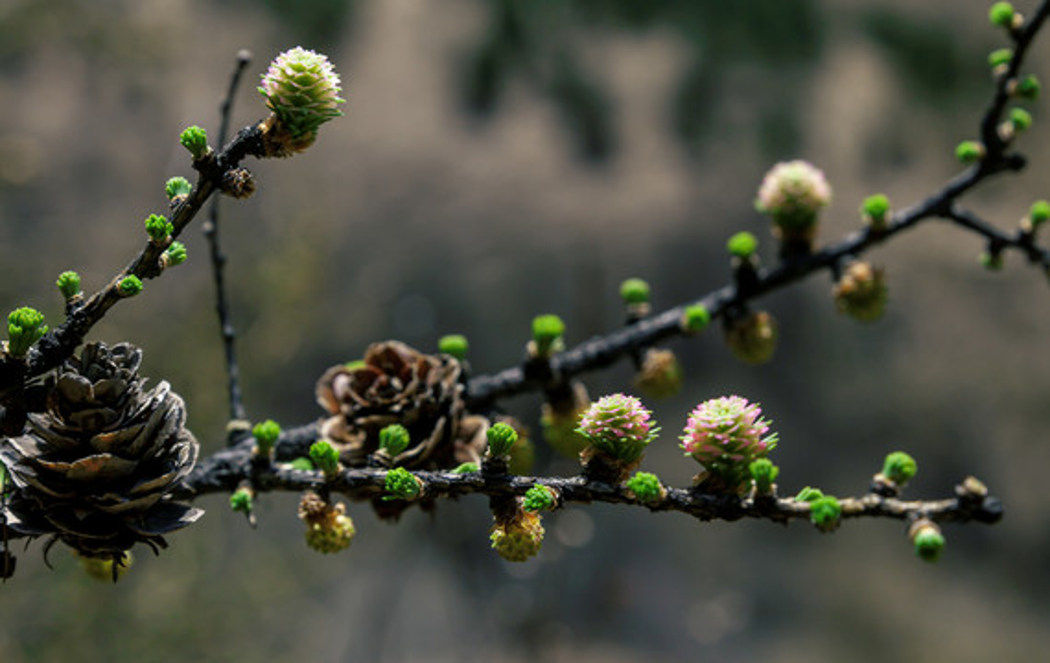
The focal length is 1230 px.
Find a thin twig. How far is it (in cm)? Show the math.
Location: (221, 256)
Edges: (233, 418), (244, 50)
Size in pixels = √((244 - 233)² + (418 - 50)²) = 368 px
Real size ≈ 5.6 cm
Depth = focal length · real size / size in pixels = 1230 · 5.6 / 368 = 18.7 cm
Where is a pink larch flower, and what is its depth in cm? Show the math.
Location: (728, 437)
Edges: (684, 431), (776, 442)
Size in pixels = √((776 - 684)² + (442 - 431)²) = 93 px
Real size ≈ 1.1 cm
Depth = focal length · real size / size in pixels = 1230 · 1.1 / 93 = 14.5 cm
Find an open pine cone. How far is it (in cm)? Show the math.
Location: (402, 404)
Edges: (317, 387), (487, 428)
Size in pixels = √((487 - 317)² + (428 - 387)²) = 175 px
Real size ≈ 2.5 cm
Depth = focal length · real size / size in pixels = 1230 · 2.5 / 175 = 17.6 cm
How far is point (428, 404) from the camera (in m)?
0.176
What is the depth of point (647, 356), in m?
0.202
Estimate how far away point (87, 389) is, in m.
0.144
